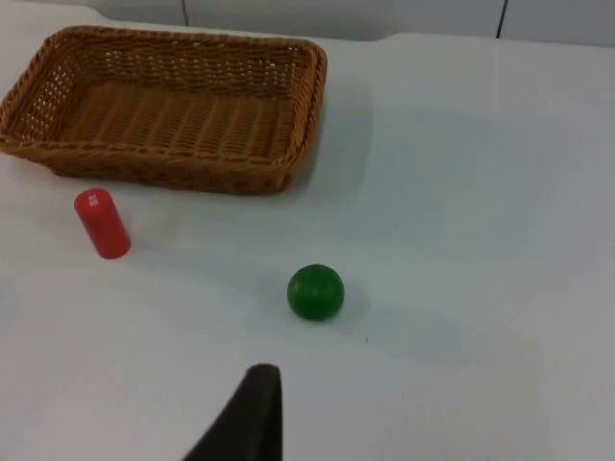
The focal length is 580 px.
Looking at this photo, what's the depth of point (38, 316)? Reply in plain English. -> Roughly 472 mm.
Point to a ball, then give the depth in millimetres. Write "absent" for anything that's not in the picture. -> (316, 291), 436 mm
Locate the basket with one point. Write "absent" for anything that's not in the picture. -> (174, 109)
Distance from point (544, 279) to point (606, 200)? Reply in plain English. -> Approximately 118 mm.
